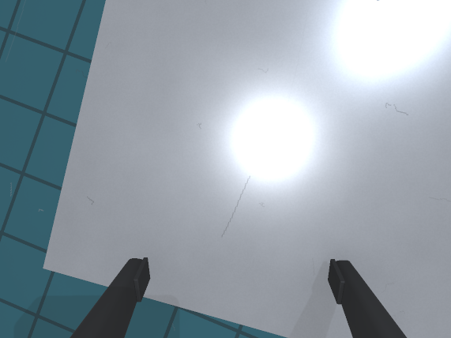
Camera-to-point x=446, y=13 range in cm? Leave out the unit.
13.4
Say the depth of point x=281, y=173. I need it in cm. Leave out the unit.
14.1
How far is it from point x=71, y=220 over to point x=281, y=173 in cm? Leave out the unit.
10.4
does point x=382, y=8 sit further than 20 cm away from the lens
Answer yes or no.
no
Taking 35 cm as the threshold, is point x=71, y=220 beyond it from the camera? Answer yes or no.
no
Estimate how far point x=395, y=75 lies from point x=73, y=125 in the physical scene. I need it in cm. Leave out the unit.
15.3
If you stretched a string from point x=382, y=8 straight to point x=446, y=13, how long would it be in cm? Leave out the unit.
2.8
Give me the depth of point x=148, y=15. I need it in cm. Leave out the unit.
14.7
